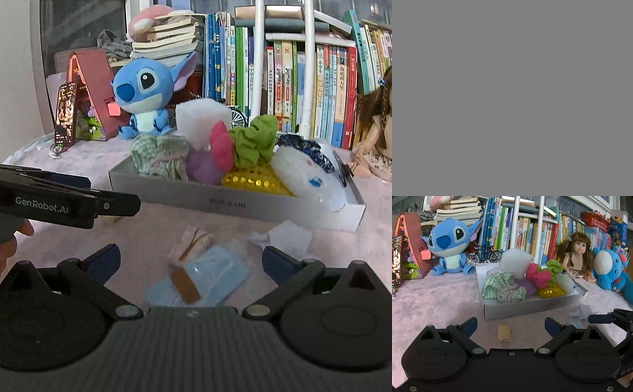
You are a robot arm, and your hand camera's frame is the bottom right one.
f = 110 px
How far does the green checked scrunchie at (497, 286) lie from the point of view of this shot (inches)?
8.3 in.
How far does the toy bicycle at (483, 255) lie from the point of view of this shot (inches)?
17.5 in.
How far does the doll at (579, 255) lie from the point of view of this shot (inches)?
16.7 in.
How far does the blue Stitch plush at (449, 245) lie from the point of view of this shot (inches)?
10.4 in.
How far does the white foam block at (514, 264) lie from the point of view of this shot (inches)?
9.7 in.
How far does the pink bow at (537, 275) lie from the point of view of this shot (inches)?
9.4 in.
